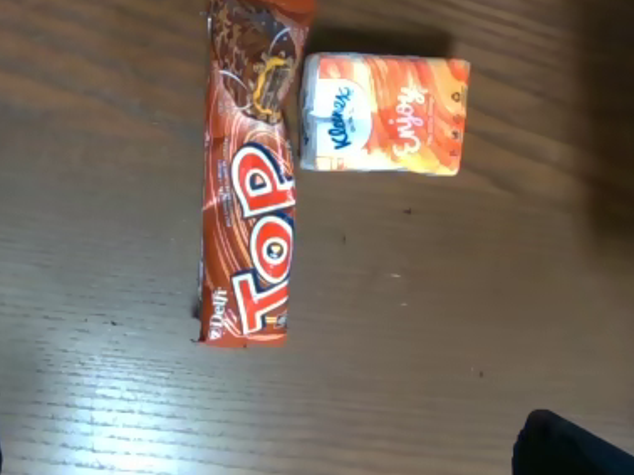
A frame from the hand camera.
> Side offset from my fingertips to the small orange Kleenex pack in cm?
Right: 5.9 cm.
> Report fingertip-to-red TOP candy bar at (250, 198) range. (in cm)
16.4 cm.
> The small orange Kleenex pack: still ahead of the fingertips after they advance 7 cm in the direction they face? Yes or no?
Yes.
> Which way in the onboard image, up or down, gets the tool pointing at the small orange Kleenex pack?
Up.
